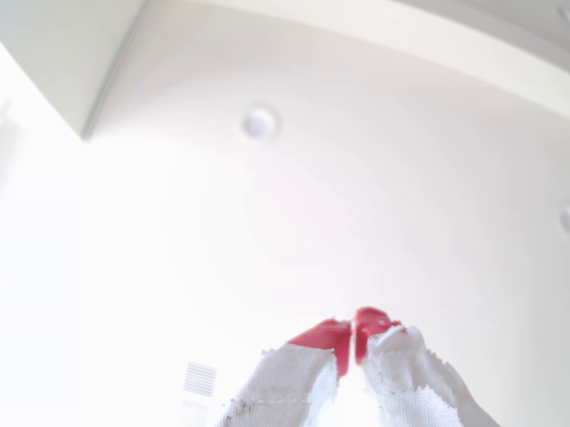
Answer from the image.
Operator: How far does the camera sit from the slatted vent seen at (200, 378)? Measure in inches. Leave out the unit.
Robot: 17.7
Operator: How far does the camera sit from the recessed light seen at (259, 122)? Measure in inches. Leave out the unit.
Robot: 20.0
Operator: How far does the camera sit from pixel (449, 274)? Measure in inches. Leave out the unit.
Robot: 19.0
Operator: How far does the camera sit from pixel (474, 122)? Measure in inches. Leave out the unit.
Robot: 20.5
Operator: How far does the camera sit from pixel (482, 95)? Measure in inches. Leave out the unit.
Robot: 20.9
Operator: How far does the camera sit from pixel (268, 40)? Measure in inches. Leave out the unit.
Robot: 20.9
